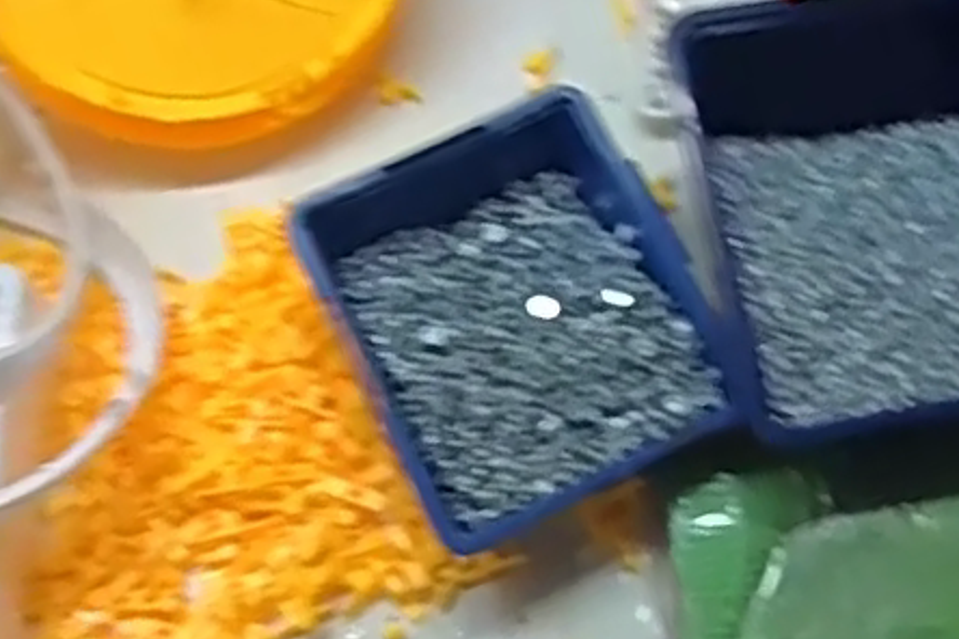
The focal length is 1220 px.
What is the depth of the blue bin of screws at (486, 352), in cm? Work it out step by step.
Opposite edges: (441, 140), (611, 489)
Physical size ≈ 14.0 cm
Apparent size = sqrt((611 - 441)^2 + (489 - 140)^2) = 388 px
Depth = focal length * physical size / apparent size = 1220 * 14.0 / 388 = 44.0 cm
